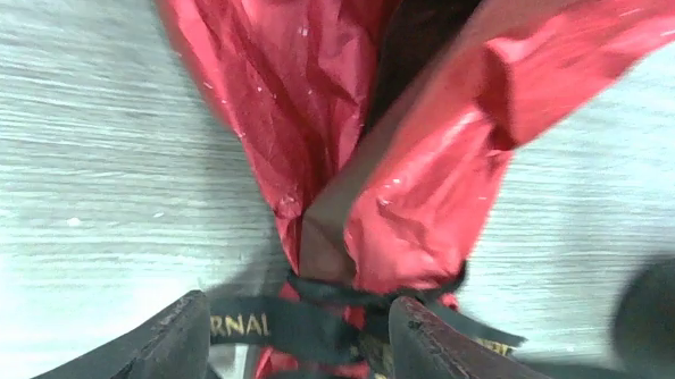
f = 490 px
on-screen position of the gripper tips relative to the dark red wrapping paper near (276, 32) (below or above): below
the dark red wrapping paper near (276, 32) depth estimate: 21.1cm
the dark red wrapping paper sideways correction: 1.0cm to the left
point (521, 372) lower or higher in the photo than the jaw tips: lower
